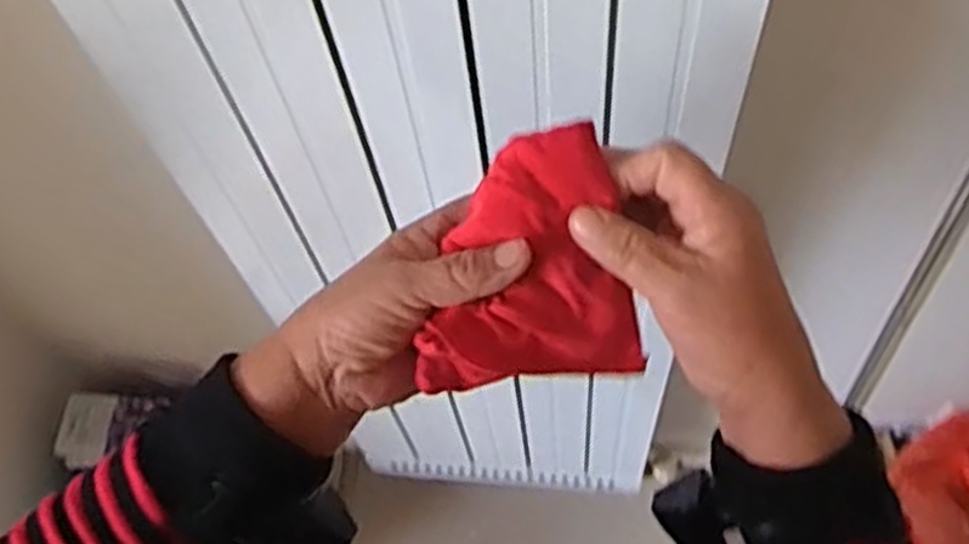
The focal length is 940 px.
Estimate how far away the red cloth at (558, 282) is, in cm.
45.1
